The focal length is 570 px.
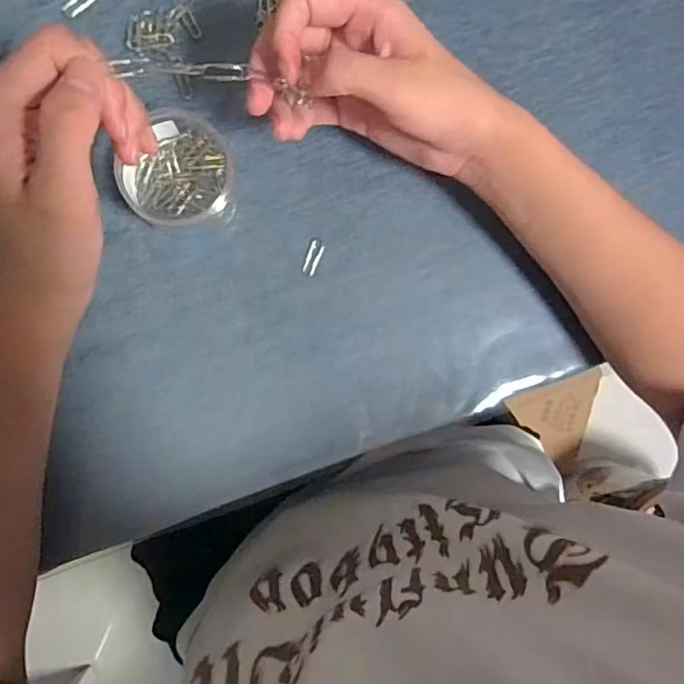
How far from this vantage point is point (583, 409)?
3.870 feet

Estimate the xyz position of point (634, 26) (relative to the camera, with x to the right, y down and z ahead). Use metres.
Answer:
(0.213, -0.230, 0.415)

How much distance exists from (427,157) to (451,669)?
11.07 inches

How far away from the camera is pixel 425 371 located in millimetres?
407

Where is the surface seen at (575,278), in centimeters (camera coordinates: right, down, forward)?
(15.2, -4.1, 37.0)

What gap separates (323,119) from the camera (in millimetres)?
356

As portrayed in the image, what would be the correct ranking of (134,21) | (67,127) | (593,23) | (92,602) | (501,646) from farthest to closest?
(92,602)
(593,23)
(134,21)
(501,646)
(67,127)

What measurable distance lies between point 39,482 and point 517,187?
342 millimetres

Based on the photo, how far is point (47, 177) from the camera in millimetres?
232

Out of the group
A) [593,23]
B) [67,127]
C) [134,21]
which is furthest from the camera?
[593,23]

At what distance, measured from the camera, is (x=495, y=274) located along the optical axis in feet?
1.345

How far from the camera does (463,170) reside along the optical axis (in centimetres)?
34.8

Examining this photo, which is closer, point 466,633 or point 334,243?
point 466,633

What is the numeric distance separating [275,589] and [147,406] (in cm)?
15.2

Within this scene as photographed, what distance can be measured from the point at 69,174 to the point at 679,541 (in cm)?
33.8

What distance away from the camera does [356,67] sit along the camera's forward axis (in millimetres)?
285

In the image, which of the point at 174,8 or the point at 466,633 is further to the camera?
the point at 174,8

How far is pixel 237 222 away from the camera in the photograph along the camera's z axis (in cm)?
38.7

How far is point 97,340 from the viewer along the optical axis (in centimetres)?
38.4

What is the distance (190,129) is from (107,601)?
111.5 centimetres

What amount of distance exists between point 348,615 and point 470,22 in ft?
1.309

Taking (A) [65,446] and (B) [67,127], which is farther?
(A) [65,446]

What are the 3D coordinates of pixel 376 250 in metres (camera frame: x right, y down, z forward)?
(0.024, -0.064, 0.399)
